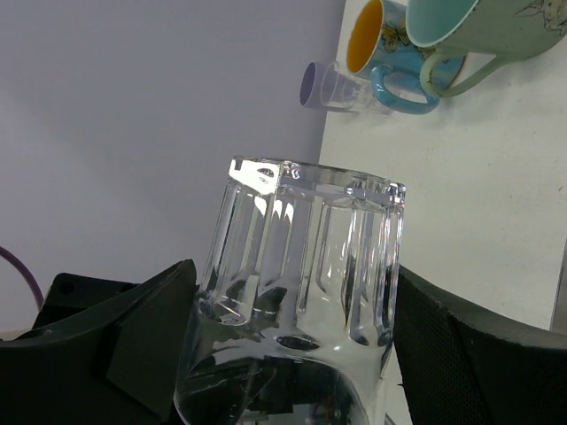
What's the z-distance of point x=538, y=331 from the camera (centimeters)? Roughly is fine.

around 7 centimeters

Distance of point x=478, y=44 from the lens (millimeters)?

around 286 millimeters

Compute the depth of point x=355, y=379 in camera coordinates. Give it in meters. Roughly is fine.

around 0.11 meters

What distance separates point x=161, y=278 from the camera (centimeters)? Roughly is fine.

around 12 centimeters

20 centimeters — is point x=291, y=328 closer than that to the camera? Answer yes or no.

yes

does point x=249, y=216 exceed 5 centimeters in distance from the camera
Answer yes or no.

yes

